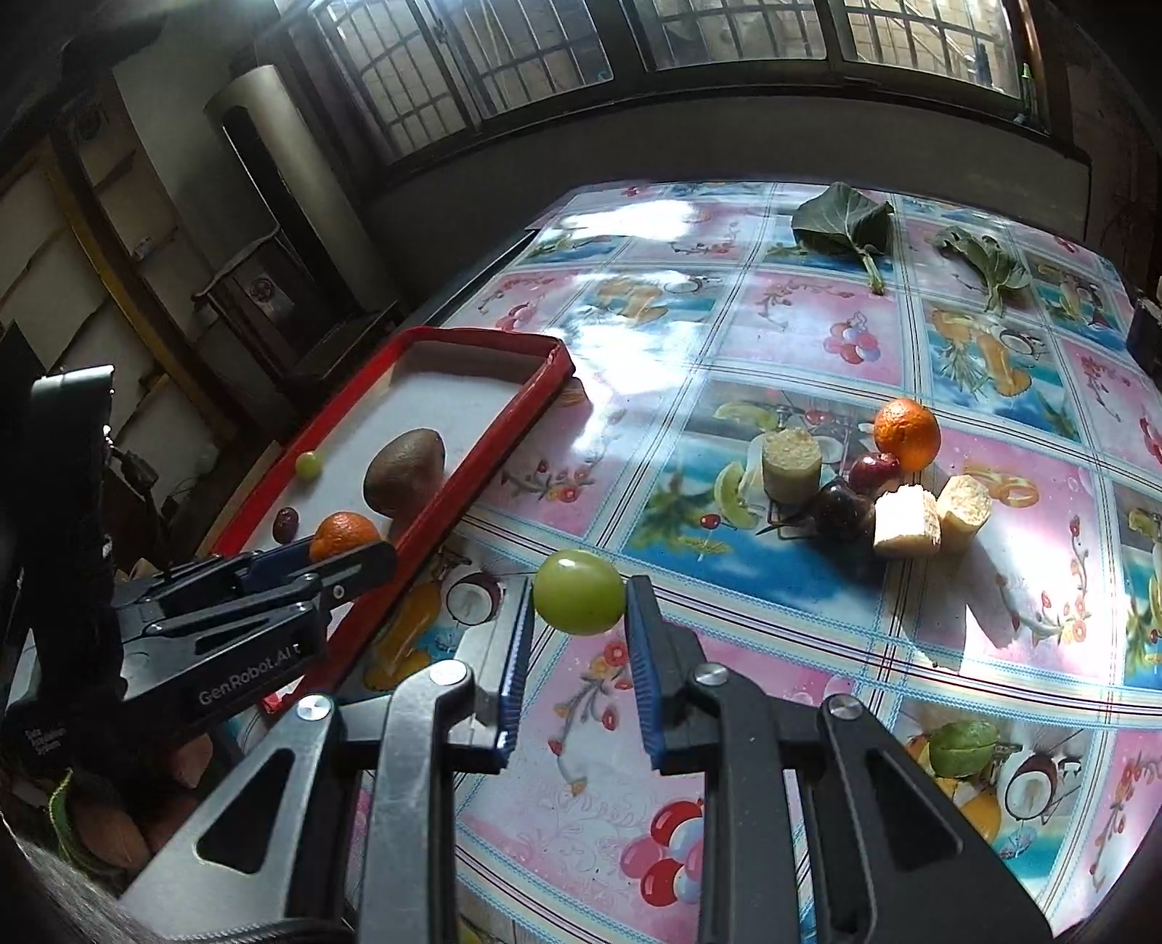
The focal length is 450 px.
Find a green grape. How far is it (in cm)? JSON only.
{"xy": [579, 601], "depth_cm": 11.0}
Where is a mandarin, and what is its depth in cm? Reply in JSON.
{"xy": [906, 433], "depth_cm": 16.3}
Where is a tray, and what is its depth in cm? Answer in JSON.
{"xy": [465, 480], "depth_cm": 24.3}
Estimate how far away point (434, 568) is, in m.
0.241
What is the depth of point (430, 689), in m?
0.072
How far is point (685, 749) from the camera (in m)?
0.064
